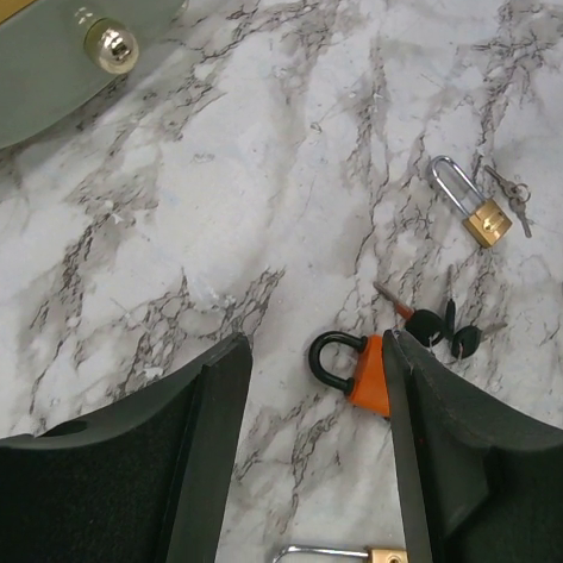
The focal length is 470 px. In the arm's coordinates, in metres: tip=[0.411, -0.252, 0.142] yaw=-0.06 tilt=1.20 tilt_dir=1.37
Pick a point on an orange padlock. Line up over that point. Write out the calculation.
Orange padlock: pixel (364, 389)
Spot straight below the gripper: (250, 378)
Error right in the picture: about 0.060 m
Error up in the picture: about -0.006 m
Picture right, in the arm's axes = (cos(yaw), sin(yaw)) = (cos(-0.06), sin(-0.06)) = (0.998, -0.060)
Picture up, in the arm's axes = (-sin(yaw), cos(yaw)) = (0.060, 0.998)
Move = error right * picture right + error up * picture up = 0.060 * (0.998, -0.060) + (-0.006) * (0.060, 0.998) = (0.060, -0.010) m
Goal = tip + move = (0.411, -0.252) + (0.060, -0.010) = (0.471, -0.262) m
Distance to move = sqrt(0.060^2 + (-0.010)^2) = 0.061 m
Lined up before the move (within 0.02 m)? 0.061 >= 0.02, so no
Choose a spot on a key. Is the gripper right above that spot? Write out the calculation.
Key: pixel (468, 339)
Spot straight below the gripper: (250, 378)
Error right in the picture: about 0.136 m
Error up in the picture: about 0.026 m
Picture right, in the arm's axes = (cos(yaw), sin(yaw)) = (cos(-0.06), sin(-0.06)) = (0.998, -0.060)
Picture up, in the arm's axes = (-sin(yaw), cos(yaw)) = (0.060, 0.998)
Move = error right * picture right + error up * picture up = 0.136 * (0.998, -0.060) + 0.026 * (0.060, 0.998) = (0.137, 0.018) m
Goal = tip + move = (0.411, -0.252) + (0.137, 0.018) = (0.548, -0.234) m
Distance to move = sqrt(0.137^2 + 0.018^2) = 0.138 m
Lined up (within 0.02 m)? 0.138 >= 0.02, so no
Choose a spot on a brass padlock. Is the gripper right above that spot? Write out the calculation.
Brass padlock: pixel (486, 223)
Spot straight below the gripper: (250, 378)
Error right in the picture: about 0.158 m
Error up in the picture: about 0.110 m
Picture right, in the arm's axes = (cos(yaw), sin(yaw)) = (cos(-0.06), sin(-0.06)) = (0.998, -0.060)
Picture up, in the arm's axes = (-sin(yaw), cos(yaw)) = (0.060, 0.998)
Move = error right * picture right + error up * picture up = 0.158 * (0.998, -0.060) + 0.110 * (0.060, 0.998) = (0.164, 0.100) m
Goal = tip + move = (0.411, -0.252) + (0.164, 0.100) = (0.575, -0.152) m
Distance to move = sqrt(0.164^2 + 0.100^2) = 0.192 m
Lined up (within 0.02 m)? 0.192 >= 0.02, so no
